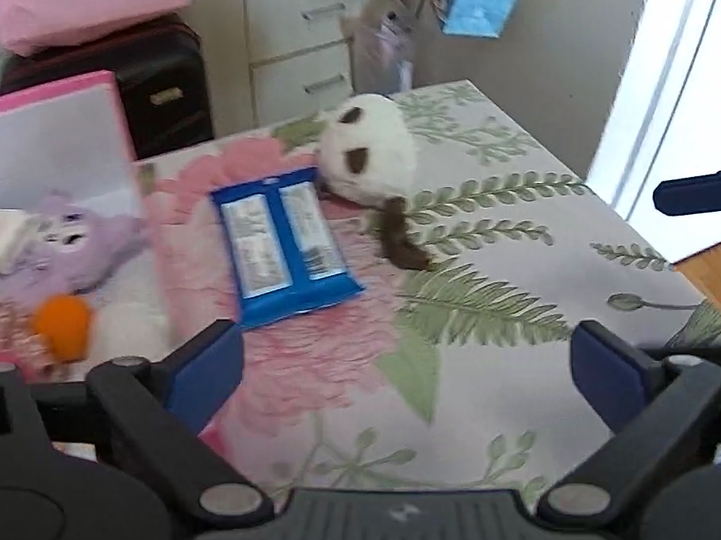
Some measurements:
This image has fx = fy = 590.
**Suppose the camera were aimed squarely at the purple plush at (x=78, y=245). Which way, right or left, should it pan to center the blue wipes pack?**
right

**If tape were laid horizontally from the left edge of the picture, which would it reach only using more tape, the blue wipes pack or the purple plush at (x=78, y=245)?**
the blue wipes pack

